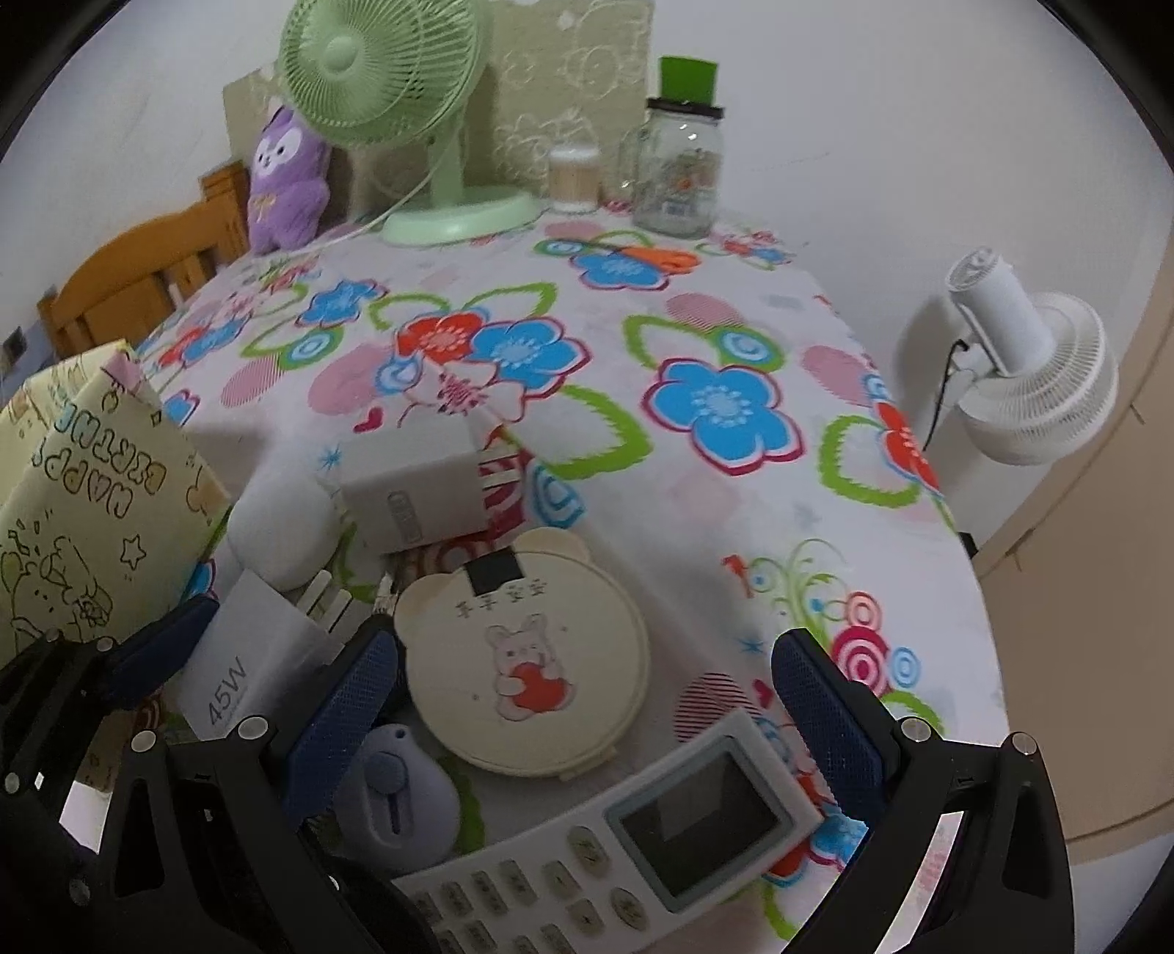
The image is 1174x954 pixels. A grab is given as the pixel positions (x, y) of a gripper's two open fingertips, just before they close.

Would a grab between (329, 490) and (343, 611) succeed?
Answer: No

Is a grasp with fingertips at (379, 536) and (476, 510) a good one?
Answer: No

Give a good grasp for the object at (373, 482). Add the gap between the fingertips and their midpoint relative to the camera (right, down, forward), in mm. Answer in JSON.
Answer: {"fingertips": [[340, 522], [517, 497]], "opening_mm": 69, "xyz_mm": [-58, 3, 157]}

